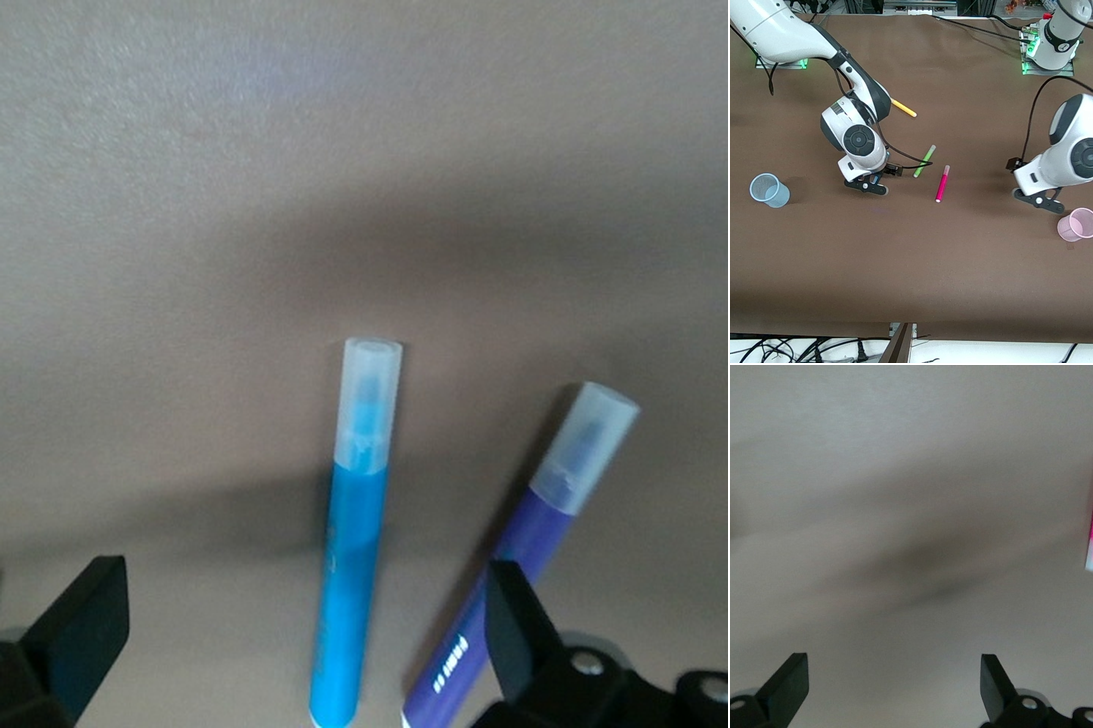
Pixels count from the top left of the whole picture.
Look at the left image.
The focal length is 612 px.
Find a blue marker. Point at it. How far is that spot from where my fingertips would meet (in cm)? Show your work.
Where the fingertips would meet: at (313, 574), depth: about 16.4 cm
Blue marker: at (356, 555), depth: about 17.8 cm
Forward = object depth - fingertip depth = 17.8 - 16.4 = 1.4 cm
Right of the fingertips: about 1.2 cm
Down from the fingertips: about 0.0 cm
Straight-line distance = sqrt(forward^2 + right^2 + down^2) = sqrt(1.4^2 + 1.2^2 + 0.0^2) = 1.8 cm
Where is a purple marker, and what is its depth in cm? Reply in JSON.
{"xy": [541, 555], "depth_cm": 17.7}
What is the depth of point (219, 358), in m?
0.172
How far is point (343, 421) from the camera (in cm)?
17.1
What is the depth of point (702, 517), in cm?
18.7
